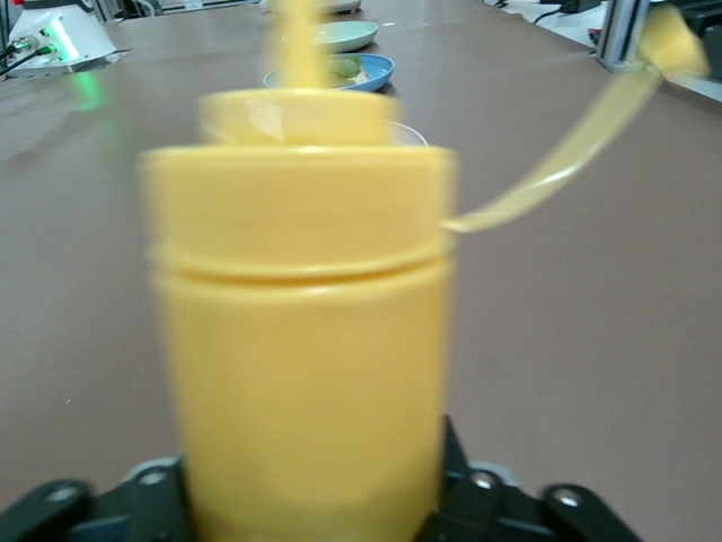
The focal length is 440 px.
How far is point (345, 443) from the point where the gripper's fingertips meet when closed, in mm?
68

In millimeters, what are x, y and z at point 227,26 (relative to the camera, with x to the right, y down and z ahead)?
(-384, -692, 1217)

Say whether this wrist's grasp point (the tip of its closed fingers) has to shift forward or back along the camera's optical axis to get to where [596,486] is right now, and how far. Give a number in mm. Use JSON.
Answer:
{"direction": "forward", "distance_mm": 20}

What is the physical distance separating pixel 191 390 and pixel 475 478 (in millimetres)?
74

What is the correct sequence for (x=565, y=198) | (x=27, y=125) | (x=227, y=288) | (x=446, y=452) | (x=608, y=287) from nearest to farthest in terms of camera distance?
(x=227, y=288) < (x=446, y=452) < (x=608, y=287) < (x=565, y=198) < (x=27, y=125)

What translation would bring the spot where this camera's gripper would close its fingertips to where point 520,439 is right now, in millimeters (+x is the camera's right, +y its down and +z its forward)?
(84, 18, 40)

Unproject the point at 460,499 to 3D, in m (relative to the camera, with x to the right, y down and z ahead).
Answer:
(0.023, 0.053, 0.102)

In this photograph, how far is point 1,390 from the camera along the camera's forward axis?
261 millimetres

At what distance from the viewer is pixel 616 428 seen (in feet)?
0.666

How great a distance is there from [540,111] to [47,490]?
55.7 centimetres

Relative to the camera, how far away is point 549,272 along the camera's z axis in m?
0.292

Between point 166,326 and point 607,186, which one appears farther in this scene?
point 607,186

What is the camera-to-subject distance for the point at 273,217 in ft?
0.296

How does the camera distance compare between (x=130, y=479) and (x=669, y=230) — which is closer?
(x=130, y=479)

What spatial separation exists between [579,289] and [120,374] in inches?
11.35

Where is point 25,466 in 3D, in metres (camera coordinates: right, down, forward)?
(-0.171, 0.098, 0.219)

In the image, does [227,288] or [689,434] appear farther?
[689,434]

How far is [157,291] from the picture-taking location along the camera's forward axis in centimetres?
31.9

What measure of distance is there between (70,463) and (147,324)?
0.317ft

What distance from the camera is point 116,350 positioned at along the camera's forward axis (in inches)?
10.89

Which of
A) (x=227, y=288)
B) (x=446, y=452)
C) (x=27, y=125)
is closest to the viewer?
(x=227, y=288)

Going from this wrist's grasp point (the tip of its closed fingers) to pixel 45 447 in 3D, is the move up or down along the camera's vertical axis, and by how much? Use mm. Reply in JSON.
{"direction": "down", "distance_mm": 32}

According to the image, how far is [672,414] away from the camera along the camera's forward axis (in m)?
0.205

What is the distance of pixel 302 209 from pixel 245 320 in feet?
0.086

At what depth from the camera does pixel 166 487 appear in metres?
0.107

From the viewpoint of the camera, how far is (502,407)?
0.218 m
